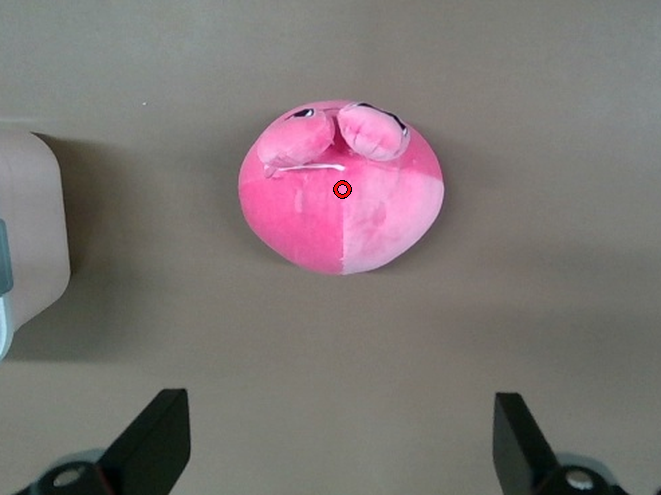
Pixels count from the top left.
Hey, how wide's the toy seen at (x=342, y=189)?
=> 0.157 m.
